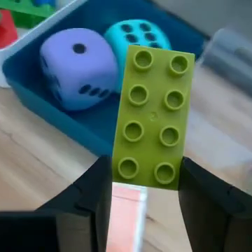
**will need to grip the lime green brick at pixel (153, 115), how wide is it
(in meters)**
roughly 0.031m

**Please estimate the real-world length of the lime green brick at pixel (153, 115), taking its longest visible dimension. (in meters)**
roughly 0.061m

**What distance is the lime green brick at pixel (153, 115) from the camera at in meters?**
roughly 0.103m

